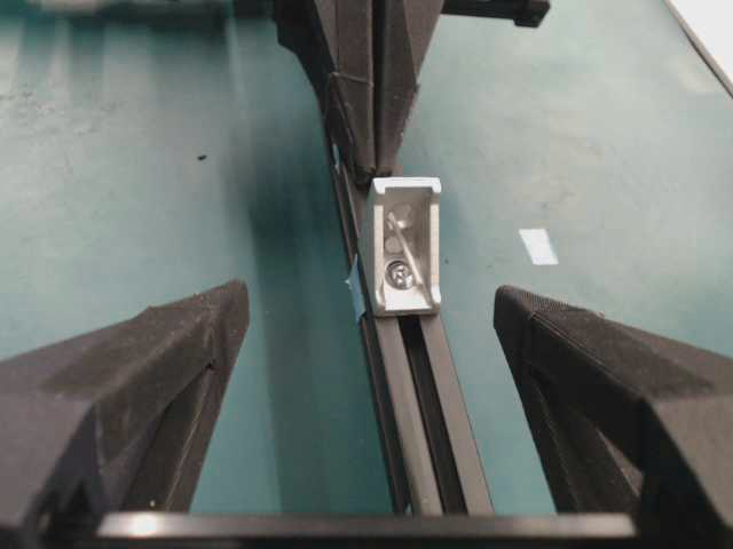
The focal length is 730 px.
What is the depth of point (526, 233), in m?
0.282
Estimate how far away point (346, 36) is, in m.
0.182
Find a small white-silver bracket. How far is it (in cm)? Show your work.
Location: (401, 231)
Endpoints: (400, 177), (400, 313)
Size in the image = 313 - 177 = 136 px
Physical size: about 3.7 cm
Distance = focal length * physical size / size in the image = 730 * 3.7 / 136 = 19.9 cm
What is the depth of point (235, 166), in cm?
28.4
